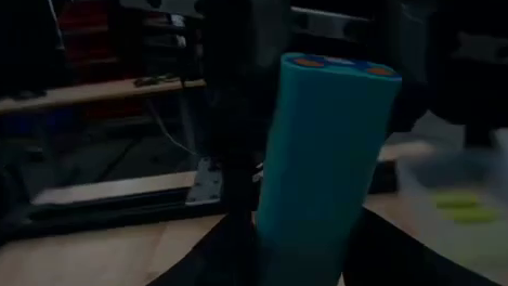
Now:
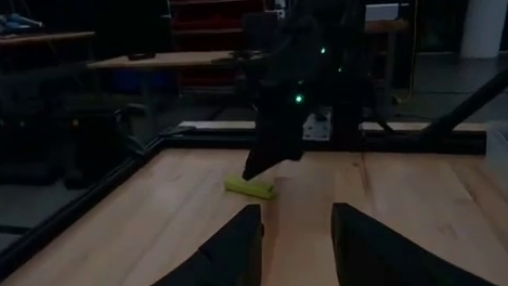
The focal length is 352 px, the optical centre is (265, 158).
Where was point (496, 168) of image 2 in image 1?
[412, 213]
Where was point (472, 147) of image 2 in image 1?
[384, 184]
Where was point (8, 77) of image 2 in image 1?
out of view
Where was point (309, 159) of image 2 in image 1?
[195, 231]
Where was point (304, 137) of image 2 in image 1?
[189, 199]
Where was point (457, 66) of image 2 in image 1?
hidden
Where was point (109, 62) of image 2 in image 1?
out of view
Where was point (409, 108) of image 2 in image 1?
hidden
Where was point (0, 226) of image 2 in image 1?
out of view
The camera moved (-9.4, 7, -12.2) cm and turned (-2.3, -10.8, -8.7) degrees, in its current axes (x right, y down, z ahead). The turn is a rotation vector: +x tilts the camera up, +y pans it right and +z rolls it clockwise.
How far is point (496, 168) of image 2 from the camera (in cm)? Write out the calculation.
Same point in image 1: (412, 213)
Lens distortion: small
Corrected for the turn = (412, 213) rotated by (2.3, 10.8, 8.7) degrees = (486, 232)
Parallax in y = 232 - 168 = 64 px
Pixels from centre = 232 - 158 = 74 px
Depth = (focal length * move down - pixels from centre * move ahead) / parallax = (352 * 7 - 74 * (-12.2)) / 64 = (2464 - (-902.8)) / 64 = 3366.8 / 64 = 52.6 cm
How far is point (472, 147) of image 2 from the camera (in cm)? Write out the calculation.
Same point in image 1: (384, 184)
Lens distortion: small
Corrected for the turn = (384, 184) rotated by (2.3, 10.8, 8.7) degrees = (458, 196)
Parallax in y = 196 - 147 = 49 px
Pixels from centre = 196 - 158 = 38 px
Depth = (focal length * move down - pixels from centre * move ahead) / parallax = (352 * 7 - 38 * (-12.2)) / 49 = (2464 - (-463.6)) / 49 = 2927.6 / 49 = 59.7 cm
